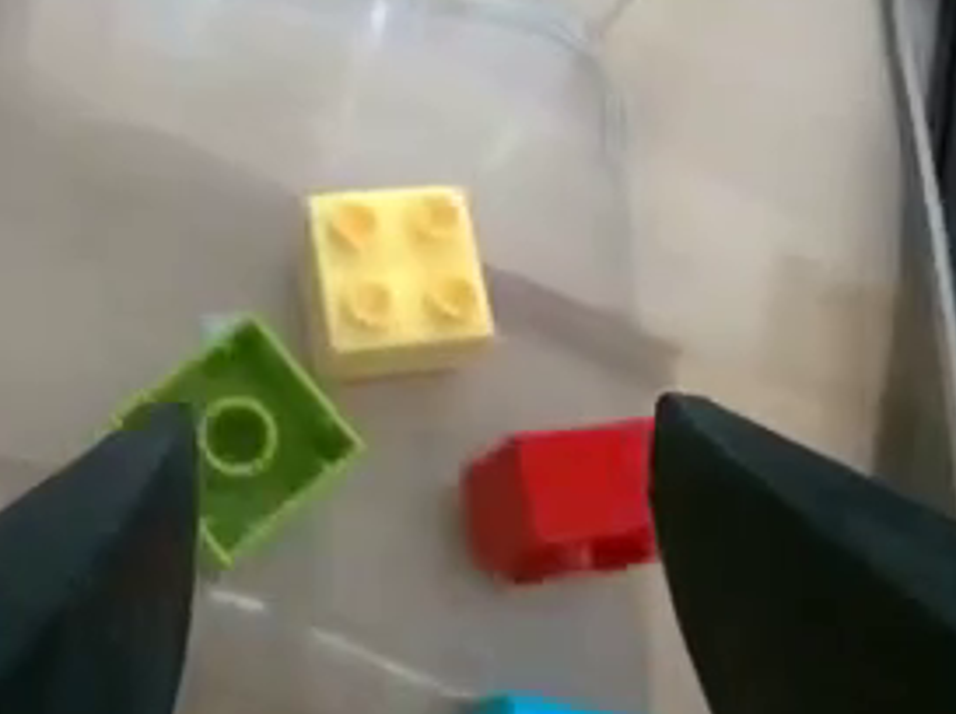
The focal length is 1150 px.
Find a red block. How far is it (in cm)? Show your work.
Location: (562, 498)
Edge pixels: (552, 431), (571, 577)
Apparent size = sqrt((571 - 552)^2 + (577 - 431)^2) = 147 px
True size: about 2.8 cm
Depth = focal length * true size / apparent size = 1150 * 2.8 / 147 = 21.9 cm
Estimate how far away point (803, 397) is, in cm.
25.1
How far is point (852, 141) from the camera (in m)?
0.28
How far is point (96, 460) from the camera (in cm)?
9.2
